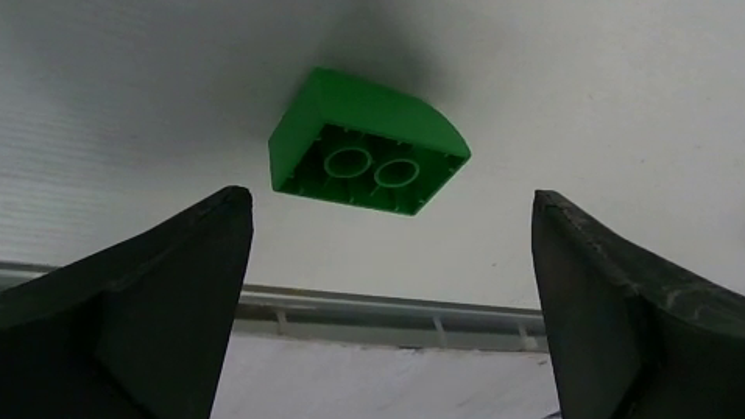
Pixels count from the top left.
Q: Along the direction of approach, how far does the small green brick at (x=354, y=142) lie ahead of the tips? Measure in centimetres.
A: 1.9
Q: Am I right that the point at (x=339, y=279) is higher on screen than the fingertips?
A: no
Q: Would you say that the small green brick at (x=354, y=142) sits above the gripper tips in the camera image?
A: yes
